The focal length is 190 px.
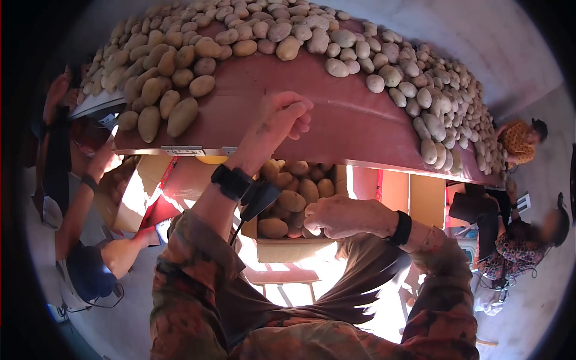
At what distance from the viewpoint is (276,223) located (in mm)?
489

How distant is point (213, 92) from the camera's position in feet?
1.191

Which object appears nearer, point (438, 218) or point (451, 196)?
point (438, 218)

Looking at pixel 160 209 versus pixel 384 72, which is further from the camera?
pixel 160 209

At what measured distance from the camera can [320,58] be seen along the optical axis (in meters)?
0.450

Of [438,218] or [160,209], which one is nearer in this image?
[160,209]

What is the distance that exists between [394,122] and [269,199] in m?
0.438

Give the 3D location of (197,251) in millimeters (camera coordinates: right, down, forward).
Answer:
(-127, 78, 183)

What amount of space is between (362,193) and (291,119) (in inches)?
26.36

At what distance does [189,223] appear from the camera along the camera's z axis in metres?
0.184

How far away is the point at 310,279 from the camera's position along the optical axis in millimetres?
700

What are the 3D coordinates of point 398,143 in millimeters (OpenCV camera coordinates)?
(262, -119, 456)

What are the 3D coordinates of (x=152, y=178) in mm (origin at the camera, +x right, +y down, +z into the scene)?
(-510, -26, 464)

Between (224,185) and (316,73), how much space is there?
41.0cm

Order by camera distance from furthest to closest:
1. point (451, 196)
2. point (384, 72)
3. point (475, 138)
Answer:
point (451, 196) → point (475, 138) → point (384, 72)

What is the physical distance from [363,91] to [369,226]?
1.292 ft

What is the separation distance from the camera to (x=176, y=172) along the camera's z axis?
2.127 ft

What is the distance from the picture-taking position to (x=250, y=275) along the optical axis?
0.655m

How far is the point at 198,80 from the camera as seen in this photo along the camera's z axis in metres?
0.308

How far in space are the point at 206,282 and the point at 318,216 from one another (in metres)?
0.203

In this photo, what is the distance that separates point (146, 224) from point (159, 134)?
47.6 cm

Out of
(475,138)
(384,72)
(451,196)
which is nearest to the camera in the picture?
(384,72)

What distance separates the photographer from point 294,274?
69.3 cm
